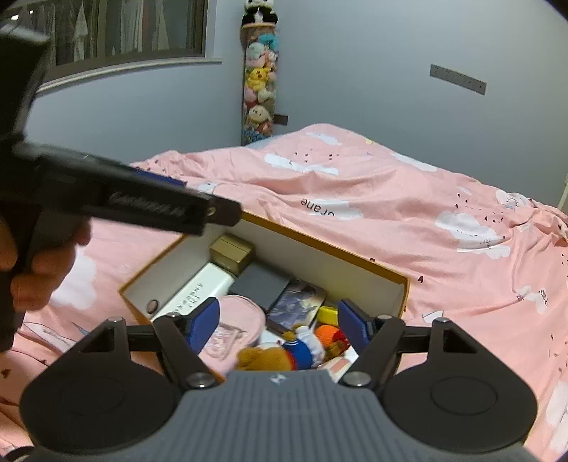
Prompt: Using depth, how far is the point at 327,333 from the point at 296,305, in cm? Leave out the unit.
Response: 7.0

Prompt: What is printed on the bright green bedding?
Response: The bedding is pink, with white cloud-like shapes.

Prompt: In terms of distance to the camera, which is greater: the point at 296,305 or pixel 304,20?
Response: pixel 304,20

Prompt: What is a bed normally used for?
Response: It is used for sleeping and resting.

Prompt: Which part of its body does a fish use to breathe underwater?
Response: A fish uses its gills to take in oxygen from the water.

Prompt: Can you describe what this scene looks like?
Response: An open box filled with assorted small items sits on a bed covered in pink bedding with a white cloud-like pattern. A dark gripper is in the foreground, with part of a hand at the left edge. Behind the bed are plain pale walls, a window and a tall clear column of plush toys in the corner.

